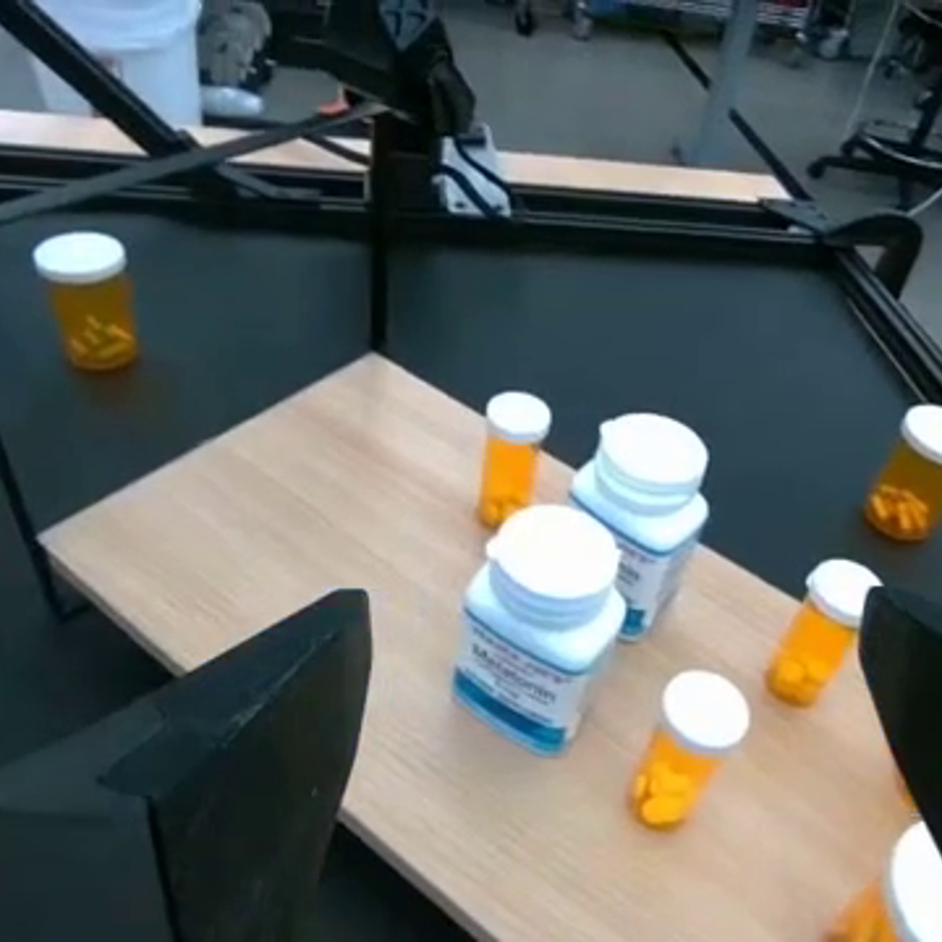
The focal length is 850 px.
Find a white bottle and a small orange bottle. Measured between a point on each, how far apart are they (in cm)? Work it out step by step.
White bottle: pixel (542, 603), depth: about 25.6 cm
Small orange bottle: pixel (817, 642), depth: about 31.4 cm
Gap in the image plane: about 10.5 cm
Depth gap = 31.4 - 25.6 = 5.8 cm
Straight-line distance = sqrt(gap in the image plane^2 + depth gap^2) = sqrt(10.5^2 + 5.8^2) = 12.0 cm
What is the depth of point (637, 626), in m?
0.341
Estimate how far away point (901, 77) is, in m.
3.553
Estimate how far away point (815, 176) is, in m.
3.268
